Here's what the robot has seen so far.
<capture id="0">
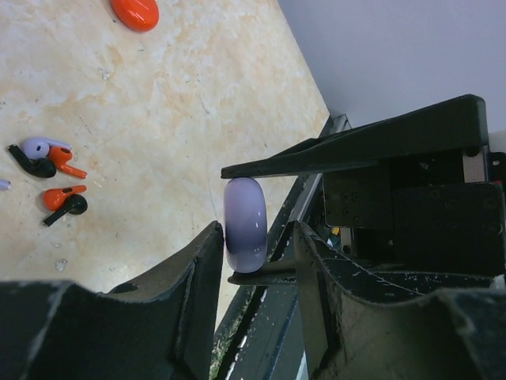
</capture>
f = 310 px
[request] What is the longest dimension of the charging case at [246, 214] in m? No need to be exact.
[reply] 0.05 m
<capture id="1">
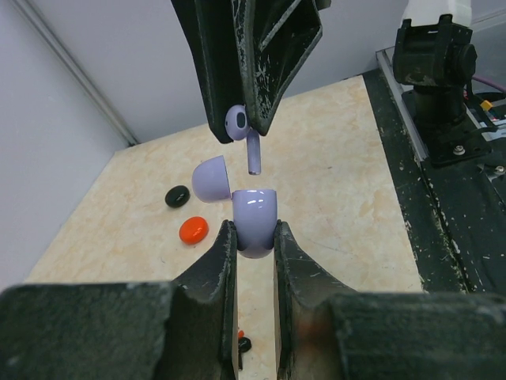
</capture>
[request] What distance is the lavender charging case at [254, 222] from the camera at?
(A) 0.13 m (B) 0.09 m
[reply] (A)
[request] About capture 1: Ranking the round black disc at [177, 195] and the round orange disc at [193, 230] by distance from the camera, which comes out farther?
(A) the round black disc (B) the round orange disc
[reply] (A)
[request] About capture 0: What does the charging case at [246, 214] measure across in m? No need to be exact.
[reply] 0.02 m
